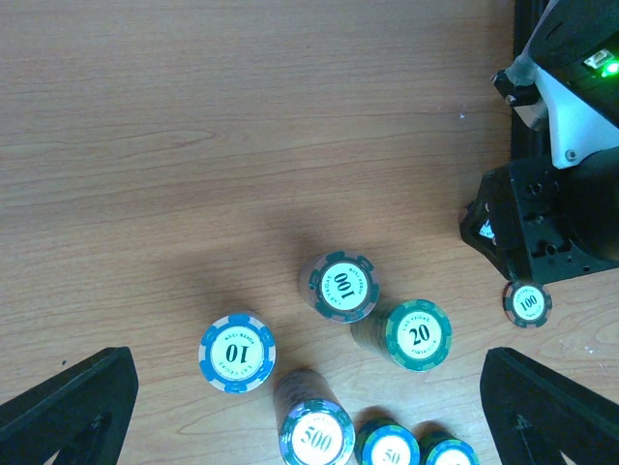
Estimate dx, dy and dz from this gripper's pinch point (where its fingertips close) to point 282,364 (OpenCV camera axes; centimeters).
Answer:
(-1.7, 5.6, 16.8)

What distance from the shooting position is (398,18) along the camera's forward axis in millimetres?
312

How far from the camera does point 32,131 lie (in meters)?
0.264

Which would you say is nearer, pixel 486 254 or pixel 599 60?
pixel 599 60

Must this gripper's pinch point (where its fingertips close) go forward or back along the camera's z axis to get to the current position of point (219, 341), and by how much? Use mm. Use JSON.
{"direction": "forward", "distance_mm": 100}

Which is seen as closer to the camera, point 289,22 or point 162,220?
point 162,220

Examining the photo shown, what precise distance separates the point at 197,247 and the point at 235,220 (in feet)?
0.107

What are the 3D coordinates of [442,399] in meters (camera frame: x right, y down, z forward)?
(0.100, 0.120, 0.274)

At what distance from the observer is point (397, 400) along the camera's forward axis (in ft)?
0.885

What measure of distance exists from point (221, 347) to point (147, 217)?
12.1 centimetres

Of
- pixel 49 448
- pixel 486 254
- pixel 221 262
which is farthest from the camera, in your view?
pixel 221 262

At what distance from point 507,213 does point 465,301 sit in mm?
109

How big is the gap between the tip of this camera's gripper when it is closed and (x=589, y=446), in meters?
0.057

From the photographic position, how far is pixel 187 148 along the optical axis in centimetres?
27.6

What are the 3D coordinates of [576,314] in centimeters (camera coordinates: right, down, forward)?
(21.5, 6.3, 29.7)

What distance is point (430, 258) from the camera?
0.945 feet

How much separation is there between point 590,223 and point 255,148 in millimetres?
210

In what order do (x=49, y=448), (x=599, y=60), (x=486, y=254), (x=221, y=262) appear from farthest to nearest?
(x=221, y=262) → (x=486, y=254) → (x=599, y=60) → (x=49, y=448)

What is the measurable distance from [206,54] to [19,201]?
0.169 meters

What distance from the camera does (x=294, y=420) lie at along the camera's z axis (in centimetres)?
19.4

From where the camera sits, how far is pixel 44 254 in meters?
0.254

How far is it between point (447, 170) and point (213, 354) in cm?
22.2

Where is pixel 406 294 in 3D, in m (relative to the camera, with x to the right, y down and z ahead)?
(0.075, 0.044, 0.282)

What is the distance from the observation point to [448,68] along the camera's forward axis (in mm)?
312

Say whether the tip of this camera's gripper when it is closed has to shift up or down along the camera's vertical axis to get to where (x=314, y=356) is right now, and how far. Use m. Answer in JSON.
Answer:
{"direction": "down", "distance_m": 0.051}

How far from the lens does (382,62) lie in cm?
30.5

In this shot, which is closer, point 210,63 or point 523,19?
point 210,63
